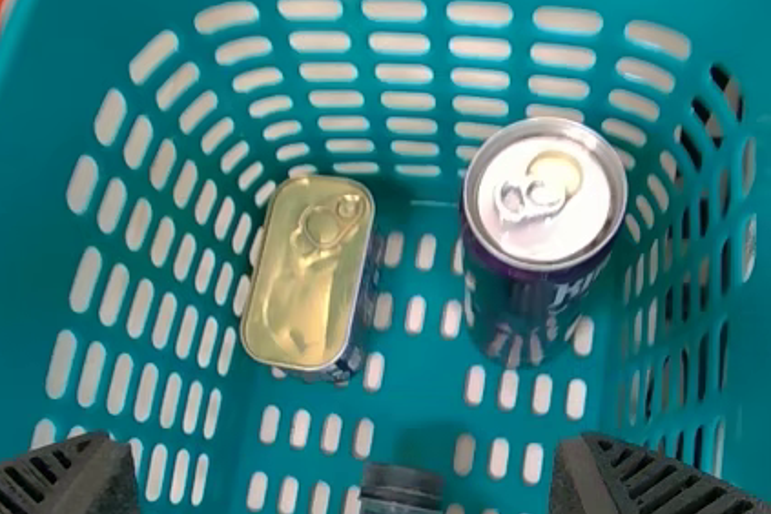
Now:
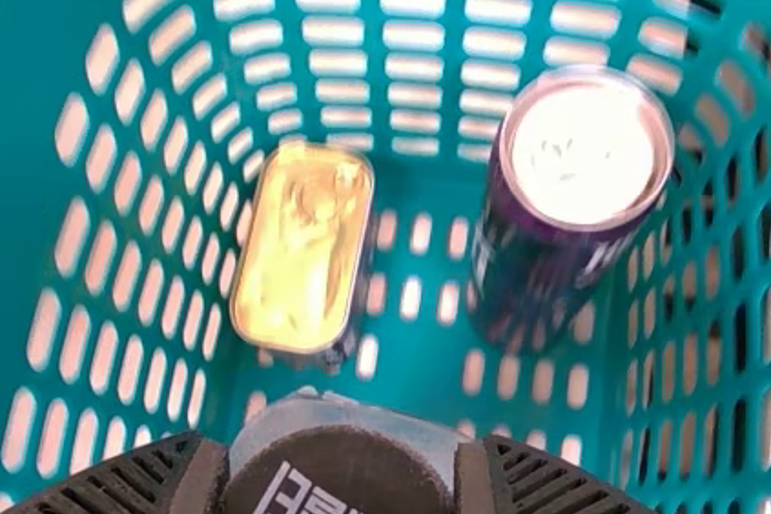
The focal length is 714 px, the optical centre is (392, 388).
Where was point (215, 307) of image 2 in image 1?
[230, 327]
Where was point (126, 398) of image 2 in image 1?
[142, 417]
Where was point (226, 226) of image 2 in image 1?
[239, 252]
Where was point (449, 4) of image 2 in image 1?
[434, 46]
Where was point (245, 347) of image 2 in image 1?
[257, 364]
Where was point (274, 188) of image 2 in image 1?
[282, 216]
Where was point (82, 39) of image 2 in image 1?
[91, 106]
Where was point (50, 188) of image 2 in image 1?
[64, 237]
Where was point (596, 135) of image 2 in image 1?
[558, 179]
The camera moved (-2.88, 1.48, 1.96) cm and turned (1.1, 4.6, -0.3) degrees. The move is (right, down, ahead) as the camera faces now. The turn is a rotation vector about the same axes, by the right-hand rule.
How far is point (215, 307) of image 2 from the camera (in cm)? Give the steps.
In image 1: (230, 327)
Lens distortion: small
Corrected for the turn = (230, 327) rotated by (-1.1, -4.6, 0.3) degrees = (169, 339)
Shift in x = 169 - 215 = -46 px
Pixels from centre = 169 - 392 = -223 px
Depth = (focal length * move right - pixels from centre * move ahead) / shift = (714 * (-2.88) - (-223) * 1.96) / (-46) = (-2056.32 - (-437.08)) / (-46) = -1619.24 / (-46) = 35.2 cm
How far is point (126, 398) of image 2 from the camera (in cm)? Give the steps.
In image 1: (142, 417)
Lens distortion: small
Corrected for the turn = (142, 417) rotated by (-1.1, -4.6, 0.3) degrees = (75, 430)
Shift in x = 75 - 126 = -51 px
Pixels from centre = 75 - 392 = -317 px
Depth = (focal length * move right - pixels from centre * move ahead) / shift = (714 * (-2.88) - (-317) * 1.96) / (-51) = (-2056.32 - (-621.32)) / (-51) = -1435 / (-51) = 28.1 cm
